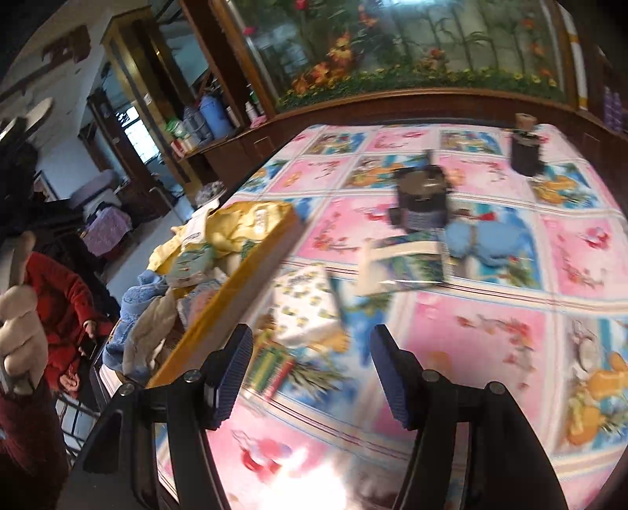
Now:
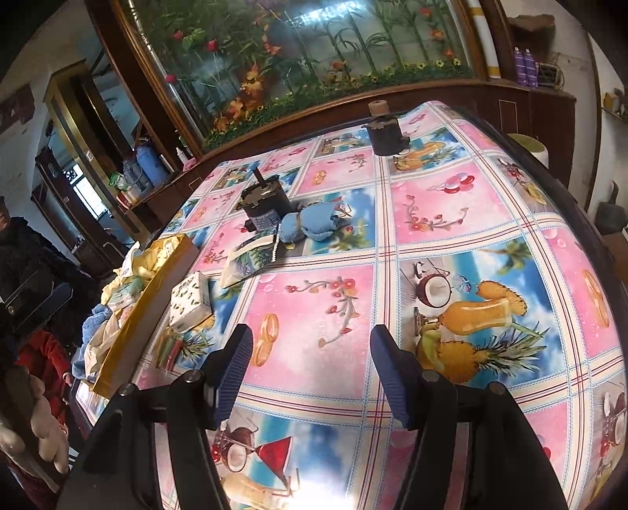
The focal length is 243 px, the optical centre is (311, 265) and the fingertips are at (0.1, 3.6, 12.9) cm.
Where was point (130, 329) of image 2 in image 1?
[206, 327]
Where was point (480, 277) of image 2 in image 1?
[613, 348]
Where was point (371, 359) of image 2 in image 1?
[540, 419]
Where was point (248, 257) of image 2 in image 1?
[405, 265]
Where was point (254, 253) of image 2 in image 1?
[417, 261]
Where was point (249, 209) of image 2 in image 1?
[409, 200]
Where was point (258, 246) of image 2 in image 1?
[419, 252]
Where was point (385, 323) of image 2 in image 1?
[555, 384]
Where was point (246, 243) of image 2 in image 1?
[395, 242]
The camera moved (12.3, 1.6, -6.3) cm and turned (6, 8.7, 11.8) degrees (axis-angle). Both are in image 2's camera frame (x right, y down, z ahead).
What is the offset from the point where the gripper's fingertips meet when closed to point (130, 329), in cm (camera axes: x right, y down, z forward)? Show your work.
Match in image 1: (206, 327)
Lens distortion: too large to triangulate
Depth ~ 24.3 cm
Right of the camera ~ -23.6 cm
Down from the camera ~ 8.3 cm
Offset = (right, down, depth) - fingertips = (-23.6, 8.3, 24.3) - (0.1, 3.6, 12.9) = (-23.7, 4.7, 11.4) cm
Would closing now pinch that exact spot? no
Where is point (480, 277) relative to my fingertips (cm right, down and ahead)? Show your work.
Match in image 1: (613, 348)
Lens distortion: too large to triangulate
Depth ~ 16.0 cm
Right of the camera ~ 13.6 cm
Down from the camera ~ 0.9 cm
Offset = (right, down, depth) - fingertips = (13.6, 0.9, 16.0) - (0.1, 3.6, 12.9) = (13.5, -2.7, 3.1) cm
Would closing now pinch that exact spot? no
